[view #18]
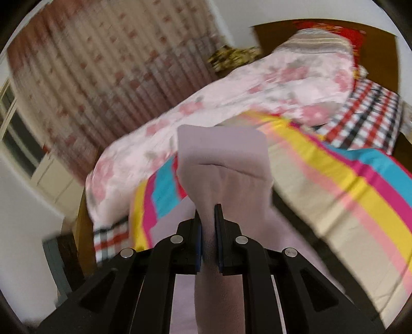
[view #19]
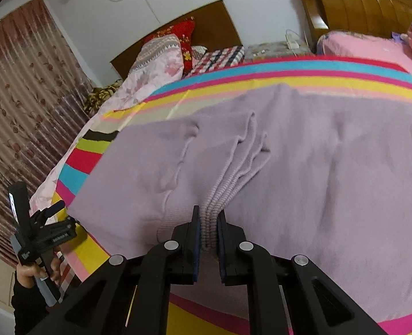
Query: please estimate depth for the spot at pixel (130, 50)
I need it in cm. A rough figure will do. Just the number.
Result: 149
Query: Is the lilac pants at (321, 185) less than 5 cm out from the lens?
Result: no
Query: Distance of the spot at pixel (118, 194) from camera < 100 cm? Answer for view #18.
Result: yes
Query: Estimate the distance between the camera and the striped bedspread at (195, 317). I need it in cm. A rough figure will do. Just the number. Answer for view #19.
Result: 11
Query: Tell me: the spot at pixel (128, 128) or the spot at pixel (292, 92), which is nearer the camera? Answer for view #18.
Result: spot at pixel (292, 92)
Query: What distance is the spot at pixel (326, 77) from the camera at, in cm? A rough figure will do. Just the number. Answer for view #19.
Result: 25
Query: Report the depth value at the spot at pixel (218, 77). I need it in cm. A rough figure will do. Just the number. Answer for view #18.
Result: 165
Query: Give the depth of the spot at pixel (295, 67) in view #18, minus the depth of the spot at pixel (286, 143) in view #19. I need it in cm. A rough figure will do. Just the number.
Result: 55
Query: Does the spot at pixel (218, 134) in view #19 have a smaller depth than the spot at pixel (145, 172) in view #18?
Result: yes
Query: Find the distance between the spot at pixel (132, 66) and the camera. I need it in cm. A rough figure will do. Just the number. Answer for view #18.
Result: 122
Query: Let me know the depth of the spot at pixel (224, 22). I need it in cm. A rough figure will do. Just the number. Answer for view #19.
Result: 109
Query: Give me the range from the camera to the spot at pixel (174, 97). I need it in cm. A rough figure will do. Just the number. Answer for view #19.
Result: 43
